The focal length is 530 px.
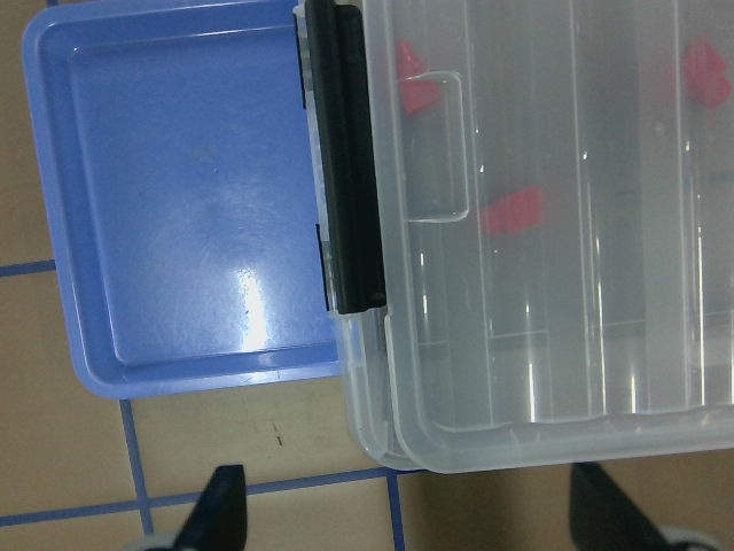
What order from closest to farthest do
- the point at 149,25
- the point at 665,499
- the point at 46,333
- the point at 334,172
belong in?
the point at 334,172 < the point at 149,25 < the point at 46,333 < the point at 665,499

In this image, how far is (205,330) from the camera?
0.484 m

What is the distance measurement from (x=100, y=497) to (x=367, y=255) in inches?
15.31

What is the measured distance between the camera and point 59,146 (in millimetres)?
444

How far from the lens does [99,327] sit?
47.1cm

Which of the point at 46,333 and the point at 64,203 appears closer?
the point at 64,203

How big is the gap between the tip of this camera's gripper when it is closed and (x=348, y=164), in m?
0.191

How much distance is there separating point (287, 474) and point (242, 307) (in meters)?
0.167

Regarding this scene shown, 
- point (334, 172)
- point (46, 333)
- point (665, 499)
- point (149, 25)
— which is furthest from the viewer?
point (665, 499)

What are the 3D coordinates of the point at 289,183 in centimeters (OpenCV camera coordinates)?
(-7.3, -8.1, 47.0)

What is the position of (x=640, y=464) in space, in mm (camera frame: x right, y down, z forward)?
(261, 184, 514)

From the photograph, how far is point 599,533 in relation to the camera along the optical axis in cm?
12.7

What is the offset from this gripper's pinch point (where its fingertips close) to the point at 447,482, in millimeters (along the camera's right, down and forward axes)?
(61, 142, 351)

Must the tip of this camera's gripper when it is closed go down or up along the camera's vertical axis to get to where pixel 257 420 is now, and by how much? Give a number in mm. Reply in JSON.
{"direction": "down", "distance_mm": 78}

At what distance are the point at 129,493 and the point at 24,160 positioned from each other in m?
0.319

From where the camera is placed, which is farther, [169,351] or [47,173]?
[169,351]

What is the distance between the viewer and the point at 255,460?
1.648 feet

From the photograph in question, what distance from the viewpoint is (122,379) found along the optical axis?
18.42 inches

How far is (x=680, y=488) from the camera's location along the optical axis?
518mm

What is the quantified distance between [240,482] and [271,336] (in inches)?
13.94

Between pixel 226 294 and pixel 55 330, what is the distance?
159 millimetres

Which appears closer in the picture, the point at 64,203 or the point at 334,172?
the point at 334,172

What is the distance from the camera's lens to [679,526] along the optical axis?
1.717ft

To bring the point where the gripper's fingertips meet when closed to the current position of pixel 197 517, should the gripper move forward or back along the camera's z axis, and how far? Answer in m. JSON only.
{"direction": "back", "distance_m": 0.045}

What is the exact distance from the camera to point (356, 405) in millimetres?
322

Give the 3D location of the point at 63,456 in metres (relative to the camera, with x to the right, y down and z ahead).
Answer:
(-0.290, 0.170, 0.496)

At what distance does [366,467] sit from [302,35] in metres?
0.382
